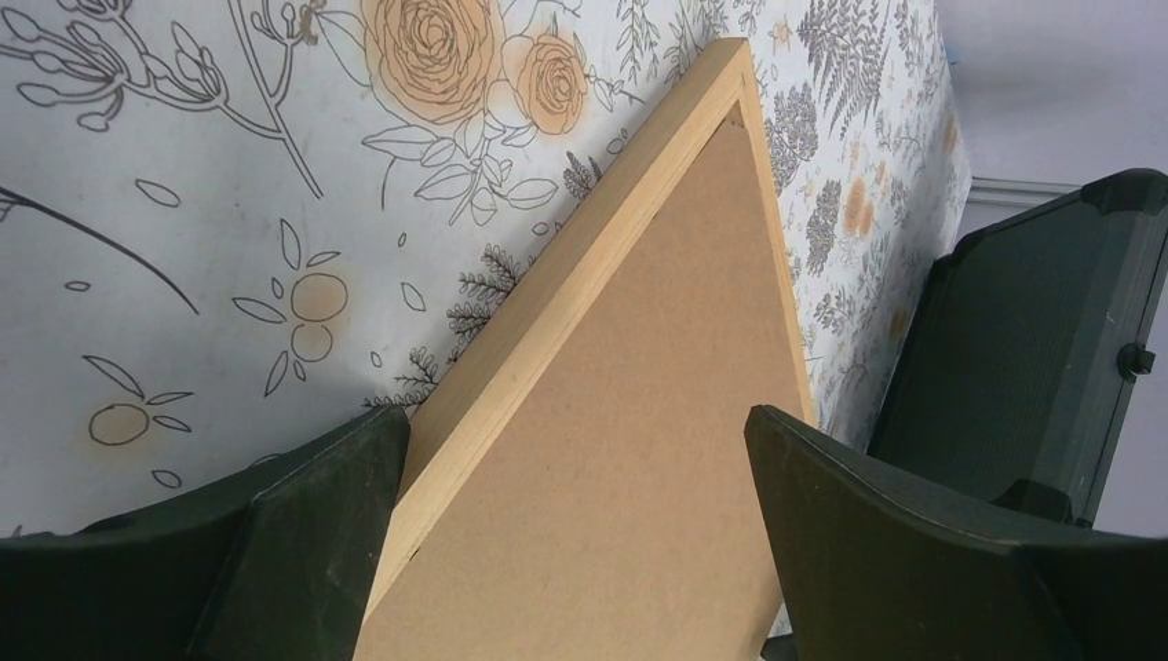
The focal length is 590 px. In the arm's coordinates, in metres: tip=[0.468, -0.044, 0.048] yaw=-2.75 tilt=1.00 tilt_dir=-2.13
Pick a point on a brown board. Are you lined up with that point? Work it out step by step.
Brown board: at (586, 540)
Spot straight below the gripper: (515, 387)
Gap right in the image ≈ 0.038 m
Gap up in the image ≈ -0.080 m
Image right, in the arm's axes = (cos(yaw), sin(yaw)) = (cos(-2.75), sin(-2.75)) = (-0.924, -0.382)
Image up, in the arm's axes = (-sin(yaw), cos(yaw)) = (0.382, -0.924)
Move = gap right · image right + gap up · image up = 0.038 · (-0.924, -0.382) + (-0.080) · (0.382, -0.924) = (-0.066, 0.059) m
Goal = tip + move = (0.468, -0.044) + (-0.066, 0.059) = (0.402, 0.015) m
Distance to move = √((-0.066)² + 0.059²) = 0.089 m
Lined up (within 0.02 m)? 0.089 ≥ 0.02, so no
